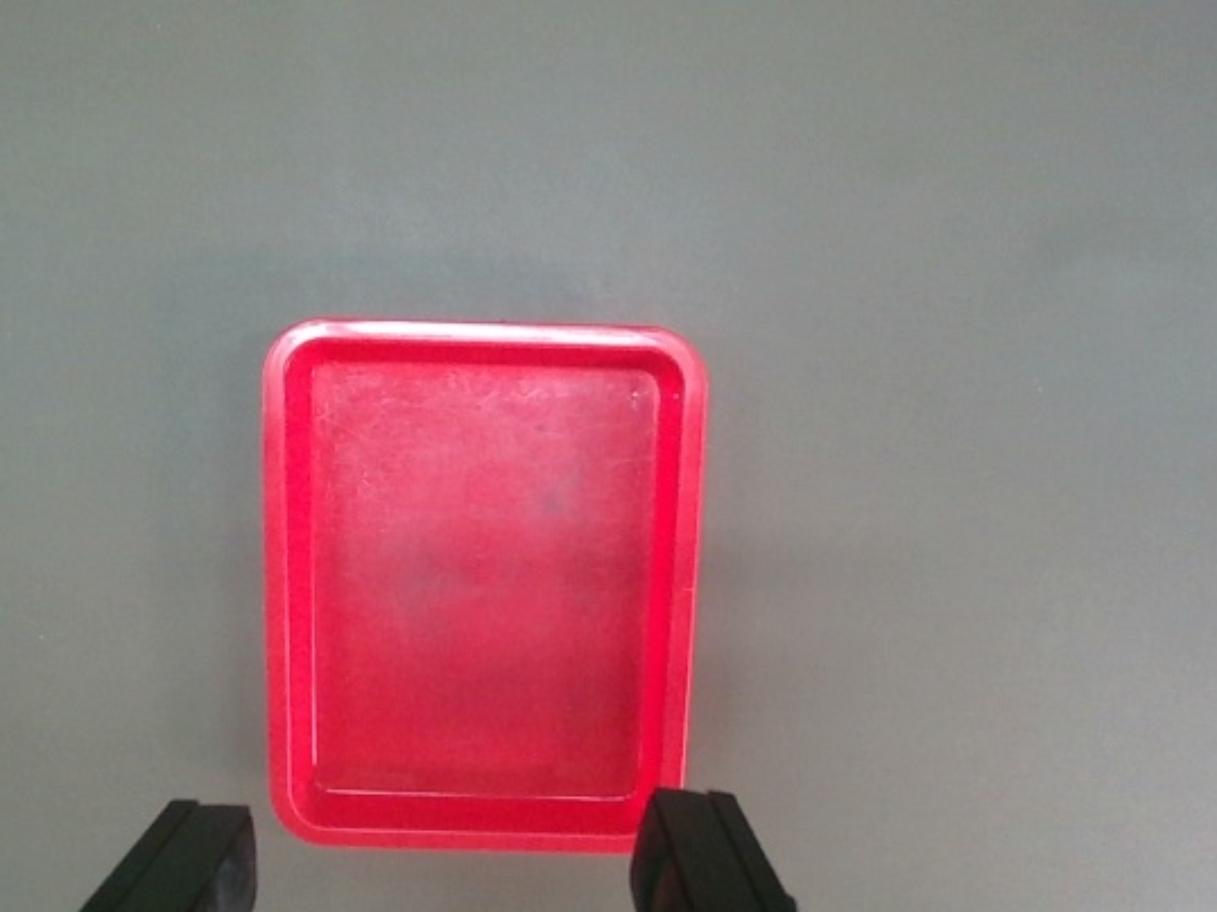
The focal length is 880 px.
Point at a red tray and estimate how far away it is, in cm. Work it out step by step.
Location: (485, 487)
Edges: (472, 848), (485, 325)
Span in the image = √((485 − 472)² + (848 − 325)²) = 523 px
True span ≈ 33.0 cm
Distance from the camera = focal length × true span / span in the image = 880 × 33.0 / 523 = 55.5 cm
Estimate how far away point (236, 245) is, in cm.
53.6
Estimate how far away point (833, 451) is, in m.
0.552
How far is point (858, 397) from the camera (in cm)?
54.6
